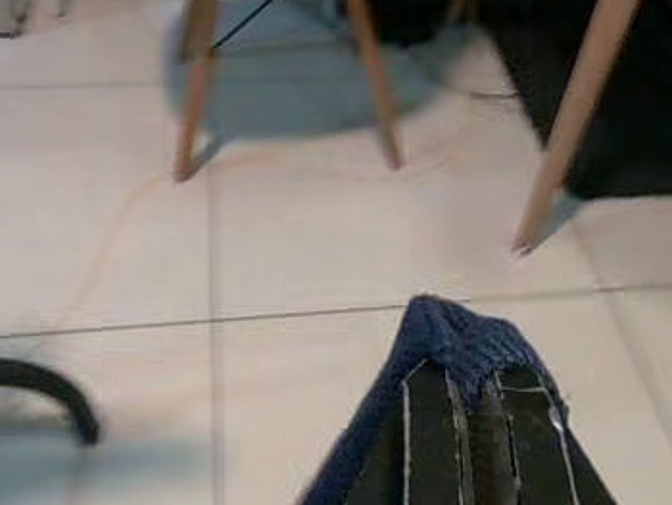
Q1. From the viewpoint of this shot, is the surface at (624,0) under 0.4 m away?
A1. No.

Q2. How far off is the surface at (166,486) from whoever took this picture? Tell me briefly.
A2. 0.908 m, roughly.

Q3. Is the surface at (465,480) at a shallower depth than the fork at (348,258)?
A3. I'd need a view that shows the fork, and this one doesn't.

